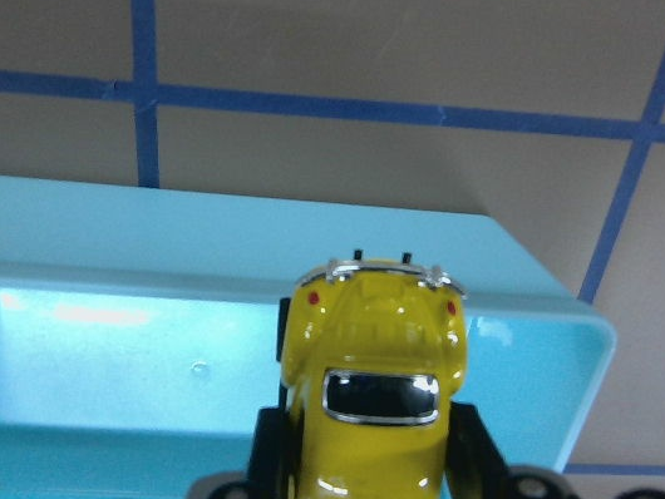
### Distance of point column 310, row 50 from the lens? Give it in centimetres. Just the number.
25.6

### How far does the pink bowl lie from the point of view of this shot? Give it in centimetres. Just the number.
not in this picture

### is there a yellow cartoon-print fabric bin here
no

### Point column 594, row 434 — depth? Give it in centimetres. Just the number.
38.3

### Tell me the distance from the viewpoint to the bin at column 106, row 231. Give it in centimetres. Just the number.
23.3

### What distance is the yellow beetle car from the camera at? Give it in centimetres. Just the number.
13.7

